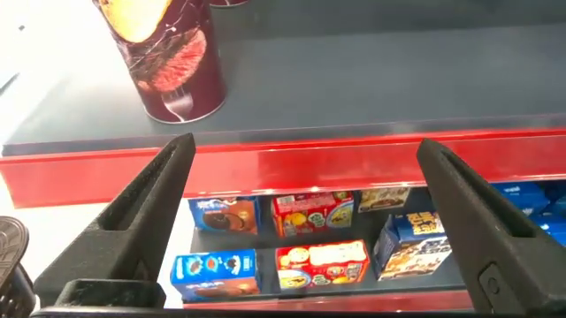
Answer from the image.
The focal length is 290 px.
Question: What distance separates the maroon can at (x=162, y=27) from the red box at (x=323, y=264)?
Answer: approx 42.7 cm

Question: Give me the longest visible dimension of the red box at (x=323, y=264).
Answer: Around 15.7 cm long.

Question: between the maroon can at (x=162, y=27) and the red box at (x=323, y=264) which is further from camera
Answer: The red box sits farther back.

